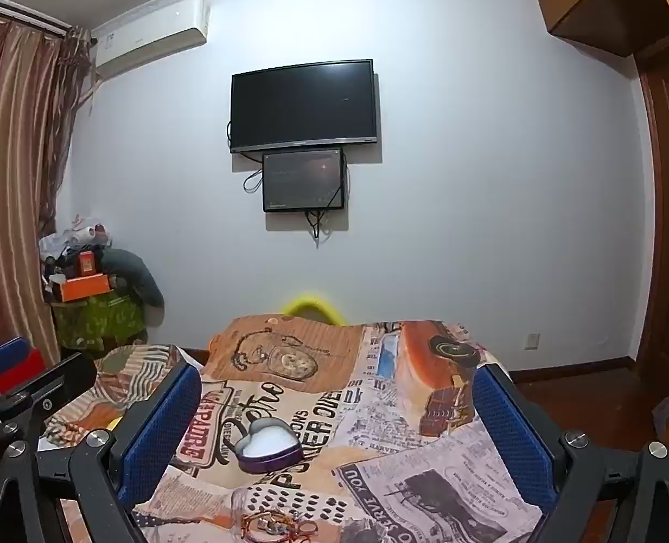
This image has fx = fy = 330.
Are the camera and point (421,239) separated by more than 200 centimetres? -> Nope
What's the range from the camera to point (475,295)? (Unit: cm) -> ~161.7 centimetres
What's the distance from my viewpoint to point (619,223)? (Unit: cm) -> ~142.9 centimetres
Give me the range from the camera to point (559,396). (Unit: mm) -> ~1460 millimetres
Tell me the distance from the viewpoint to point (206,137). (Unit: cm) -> ~163.5 centimetres
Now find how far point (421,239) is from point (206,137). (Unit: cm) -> ~126.2 centimetres
